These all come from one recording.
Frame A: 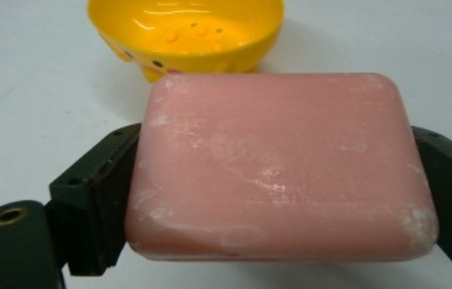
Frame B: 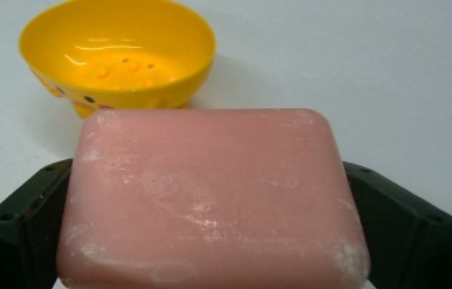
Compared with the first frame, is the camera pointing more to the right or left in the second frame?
right
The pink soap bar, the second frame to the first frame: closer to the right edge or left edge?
right edge
